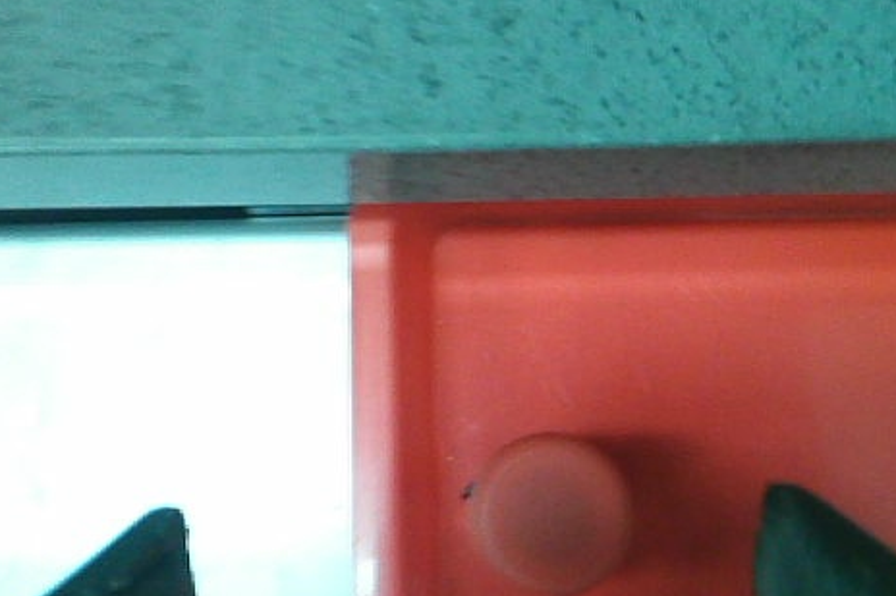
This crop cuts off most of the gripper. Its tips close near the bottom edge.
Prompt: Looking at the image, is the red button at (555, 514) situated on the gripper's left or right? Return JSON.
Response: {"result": "right"}

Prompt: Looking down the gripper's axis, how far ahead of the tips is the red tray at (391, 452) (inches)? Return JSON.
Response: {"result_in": 5.2}

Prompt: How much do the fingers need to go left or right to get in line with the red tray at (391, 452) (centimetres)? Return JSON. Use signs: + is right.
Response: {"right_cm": -2.5}

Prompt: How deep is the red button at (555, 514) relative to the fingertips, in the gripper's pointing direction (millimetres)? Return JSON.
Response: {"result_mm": 89}

